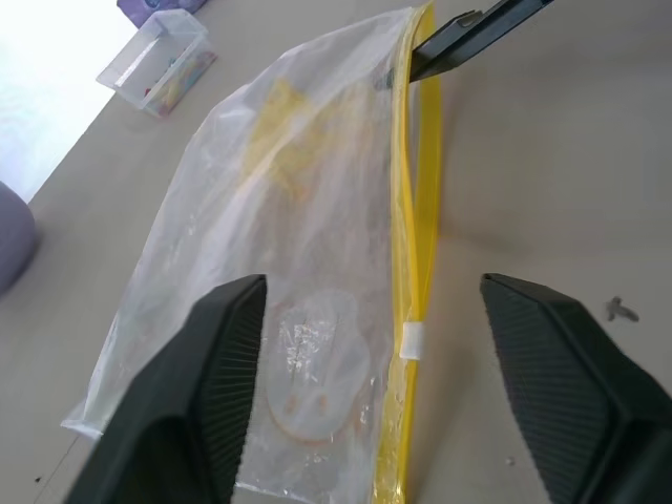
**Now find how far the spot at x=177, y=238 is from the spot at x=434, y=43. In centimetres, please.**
18 cm

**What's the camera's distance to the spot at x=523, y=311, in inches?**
3 in

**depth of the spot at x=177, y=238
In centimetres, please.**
25 cm

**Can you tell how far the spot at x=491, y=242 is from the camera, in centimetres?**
15 cm

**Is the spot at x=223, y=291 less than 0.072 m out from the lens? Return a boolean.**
false

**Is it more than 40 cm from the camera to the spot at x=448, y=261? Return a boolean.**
false

